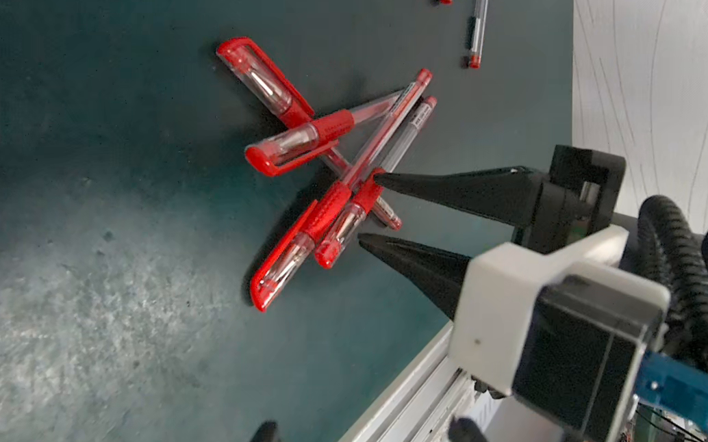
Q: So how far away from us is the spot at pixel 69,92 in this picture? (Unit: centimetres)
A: I'd say 13.7 centimeters.
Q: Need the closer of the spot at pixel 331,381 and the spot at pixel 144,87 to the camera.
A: The spot at pixel 144,87 is closest.
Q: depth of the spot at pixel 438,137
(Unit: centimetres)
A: Its depth is about 32.6 centimeters.
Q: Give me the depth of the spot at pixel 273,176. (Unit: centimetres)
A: About 20.5 centimeters.
